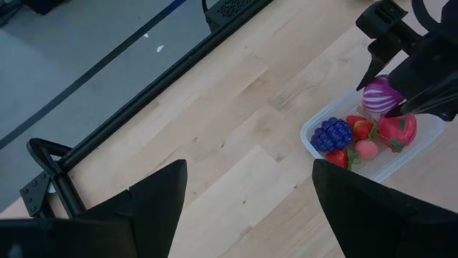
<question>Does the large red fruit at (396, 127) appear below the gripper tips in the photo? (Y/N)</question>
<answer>N</answer>
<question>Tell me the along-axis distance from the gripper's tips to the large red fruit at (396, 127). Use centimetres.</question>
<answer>20.8</answer>
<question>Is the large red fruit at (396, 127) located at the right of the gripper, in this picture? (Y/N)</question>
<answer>Y</answer>
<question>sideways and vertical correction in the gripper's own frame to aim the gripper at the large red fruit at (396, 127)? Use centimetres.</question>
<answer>22.1 right; 5.0 down</answer>
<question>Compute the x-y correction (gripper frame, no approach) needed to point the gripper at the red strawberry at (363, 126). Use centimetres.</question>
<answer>18.1 right; 5.2 down</answer>
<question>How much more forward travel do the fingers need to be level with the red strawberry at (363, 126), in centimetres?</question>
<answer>22.0</answer>
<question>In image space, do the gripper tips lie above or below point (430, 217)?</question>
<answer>above</answer>
